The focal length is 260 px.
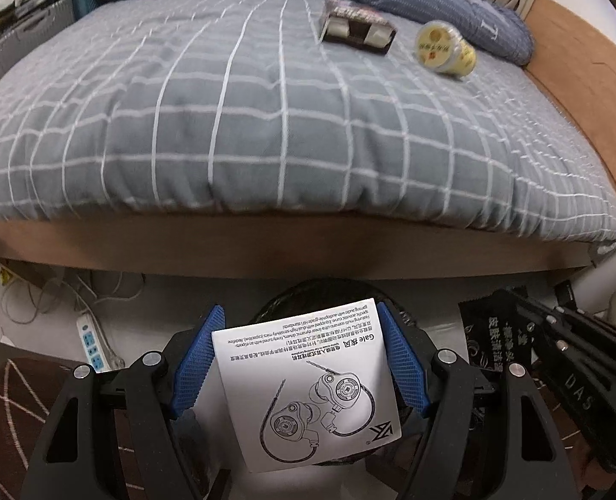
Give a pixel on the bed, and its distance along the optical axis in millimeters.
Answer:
(258, 133), 163 millimeters

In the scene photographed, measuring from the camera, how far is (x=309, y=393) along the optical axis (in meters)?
0.093

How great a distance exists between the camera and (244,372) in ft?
0.305

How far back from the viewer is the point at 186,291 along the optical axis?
598 millimetres

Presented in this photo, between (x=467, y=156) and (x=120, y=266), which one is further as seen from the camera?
(x=120, y=266)

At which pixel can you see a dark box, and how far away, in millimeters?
(358, 26), 231 millimeters

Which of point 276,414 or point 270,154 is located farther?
point 270,154

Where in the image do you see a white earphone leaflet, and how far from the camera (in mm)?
[306,384], 94 mm

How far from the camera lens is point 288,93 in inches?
6.71

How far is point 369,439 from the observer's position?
8.9cm

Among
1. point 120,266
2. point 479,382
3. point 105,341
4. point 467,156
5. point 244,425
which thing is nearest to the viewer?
point 479,382

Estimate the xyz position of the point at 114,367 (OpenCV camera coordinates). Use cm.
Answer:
(-46.2, 28.9, 45.7)

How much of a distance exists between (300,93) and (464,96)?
0.750ft

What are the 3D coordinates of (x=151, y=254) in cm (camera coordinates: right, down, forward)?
(-20.2, 0.8, 29.7)

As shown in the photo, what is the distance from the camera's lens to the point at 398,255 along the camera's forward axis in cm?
33.8

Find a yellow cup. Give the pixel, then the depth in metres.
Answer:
[445,48], 0.242 metres

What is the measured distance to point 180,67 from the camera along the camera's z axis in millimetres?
162

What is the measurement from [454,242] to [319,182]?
232 millimetres

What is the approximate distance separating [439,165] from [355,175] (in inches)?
3.02

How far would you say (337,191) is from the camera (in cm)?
18.8

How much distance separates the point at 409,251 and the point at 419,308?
438 millimetres
